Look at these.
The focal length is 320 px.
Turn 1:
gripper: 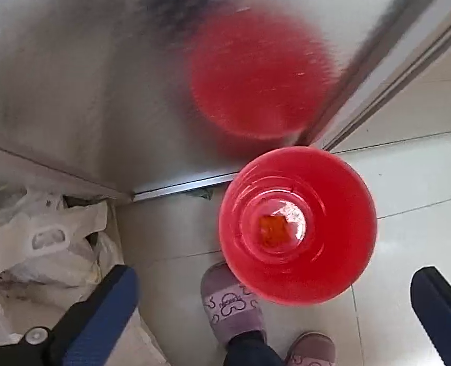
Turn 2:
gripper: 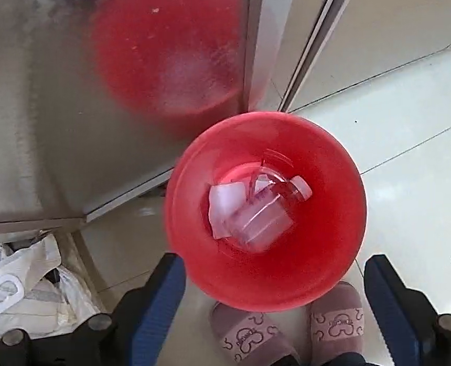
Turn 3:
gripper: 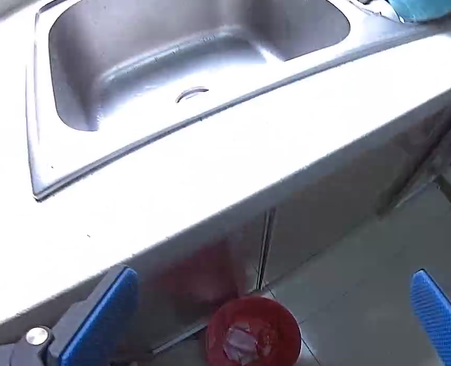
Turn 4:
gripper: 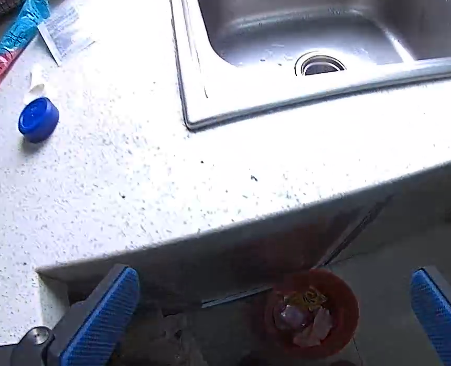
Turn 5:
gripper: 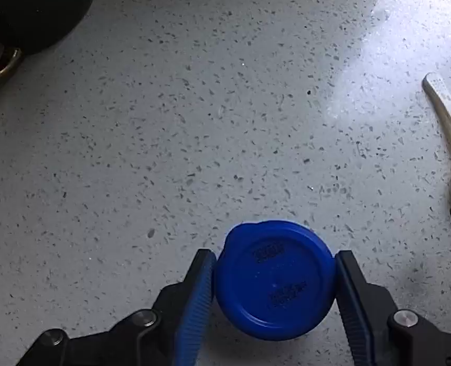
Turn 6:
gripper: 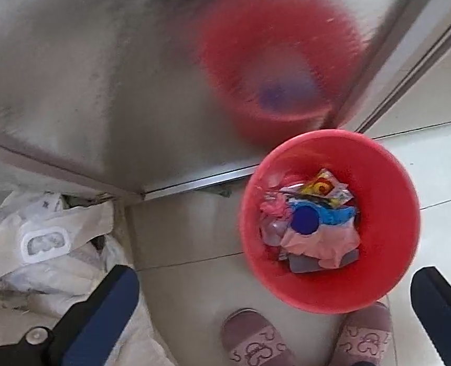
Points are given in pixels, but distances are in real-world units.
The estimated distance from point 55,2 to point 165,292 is 55.6 cm.
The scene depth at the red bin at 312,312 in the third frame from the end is 78.4 cm.
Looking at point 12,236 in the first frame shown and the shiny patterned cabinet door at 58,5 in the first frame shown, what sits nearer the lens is the shiny patterned cabinet door at 58,5 in the first frame shown.
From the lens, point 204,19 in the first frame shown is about 13.5 cm away.
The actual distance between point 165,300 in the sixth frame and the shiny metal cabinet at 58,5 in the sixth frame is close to 56.1 cm.
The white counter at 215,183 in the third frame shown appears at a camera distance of 24.6 cm.
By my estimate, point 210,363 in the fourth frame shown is 84.7 cm from the camera.
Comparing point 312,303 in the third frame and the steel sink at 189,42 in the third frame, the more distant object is point 312,303 in the third frame.
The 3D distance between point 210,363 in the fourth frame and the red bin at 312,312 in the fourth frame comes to 34.7 cm.
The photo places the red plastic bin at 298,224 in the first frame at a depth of 55.3 cm.
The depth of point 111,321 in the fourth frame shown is 9.5 cm.
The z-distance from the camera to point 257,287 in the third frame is 83.4 cm.
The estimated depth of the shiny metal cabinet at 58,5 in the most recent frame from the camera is 10.8 cm.
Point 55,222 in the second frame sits 40.1 cm from the camera.
